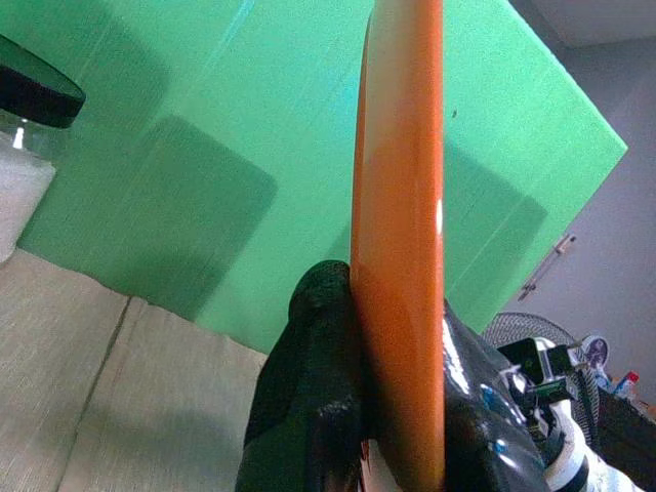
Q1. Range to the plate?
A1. 2.4 inches

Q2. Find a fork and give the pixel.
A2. The camera can't see the fork from here.

